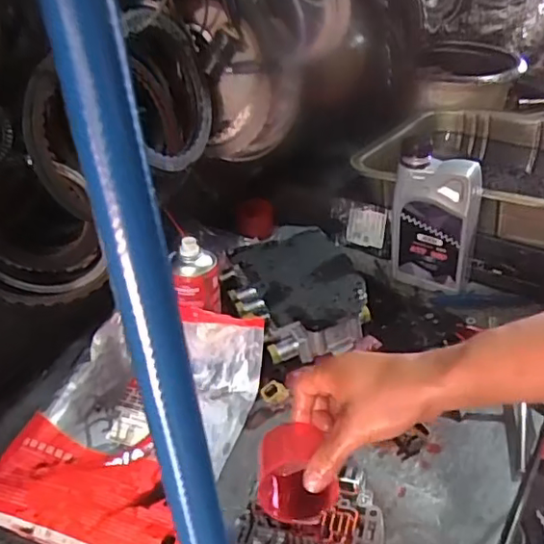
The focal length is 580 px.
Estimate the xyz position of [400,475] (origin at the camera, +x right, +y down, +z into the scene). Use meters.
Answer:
(0.141, 0.223, 0.639)

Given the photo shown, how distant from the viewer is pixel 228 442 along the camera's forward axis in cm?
67.2

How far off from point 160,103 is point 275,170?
446 millimetres

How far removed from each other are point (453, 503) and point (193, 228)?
0.57m

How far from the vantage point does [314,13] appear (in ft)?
2.46

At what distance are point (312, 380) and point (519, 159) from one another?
787 mm

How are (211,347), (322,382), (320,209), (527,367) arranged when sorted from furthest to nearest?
(320,209) > (211,347) > (322,382) > (527,367)

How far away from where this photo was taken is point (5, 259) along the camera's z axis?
2.126 feet

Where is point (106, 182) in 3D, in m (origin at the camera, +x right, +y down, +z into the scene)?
(-0.030, -0.016, 0.107)

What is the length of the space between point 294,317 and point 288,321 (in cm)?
1.1

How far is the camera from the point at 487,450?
0.64 meters

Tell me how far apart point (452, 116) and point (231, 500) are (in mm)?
773

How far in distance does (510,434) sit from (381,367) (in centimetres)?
28.8

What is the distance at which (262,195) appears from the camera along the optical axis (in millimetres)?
1007

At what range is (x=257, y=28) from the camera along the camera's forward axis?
73.2 centimetres

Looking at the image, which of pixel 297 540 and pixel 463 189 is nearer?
pixel 297 540

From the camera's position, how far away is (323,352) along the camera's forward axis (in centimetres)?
74.0

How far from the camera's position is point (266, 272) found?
0.85 m

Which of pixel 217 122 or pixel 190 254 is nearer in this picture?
pixel 190 254

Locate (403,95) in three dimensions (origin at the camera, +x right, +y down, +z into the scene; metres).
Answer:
(0.246, -0.329, 1.077)

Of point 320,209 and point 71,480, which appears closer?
point 71,480

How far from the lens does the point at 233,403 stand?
2.359 feet

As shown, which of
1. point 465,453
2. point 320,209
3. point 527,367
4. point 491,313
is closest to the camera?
point 527,367
